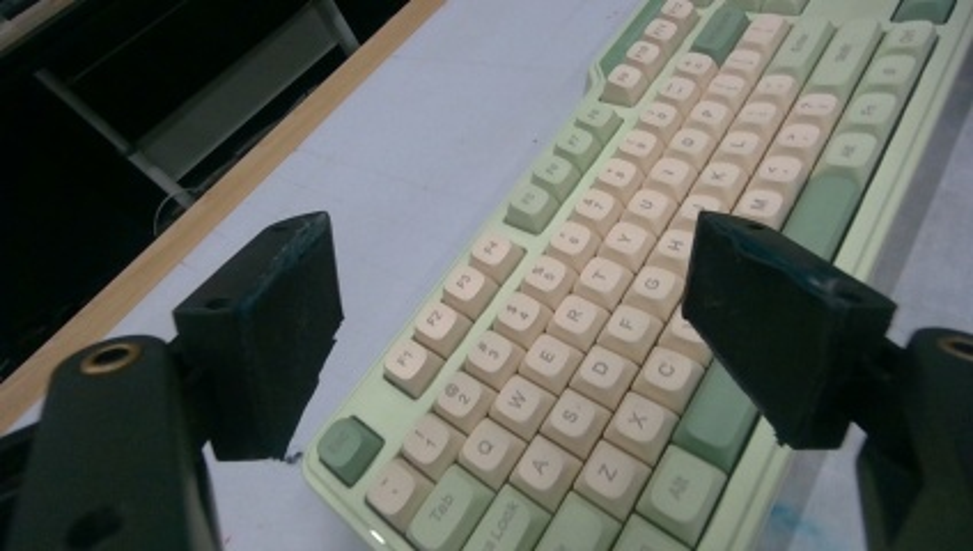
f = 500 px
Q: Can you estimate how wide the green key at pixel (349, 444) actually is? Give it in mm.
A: approximately 20 mm
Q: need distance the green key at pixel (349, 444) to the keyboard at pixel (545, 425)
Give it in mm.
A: approximately 69 mm
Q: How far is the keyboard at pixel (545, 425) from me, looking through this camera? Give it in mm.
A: approximately 165 mm
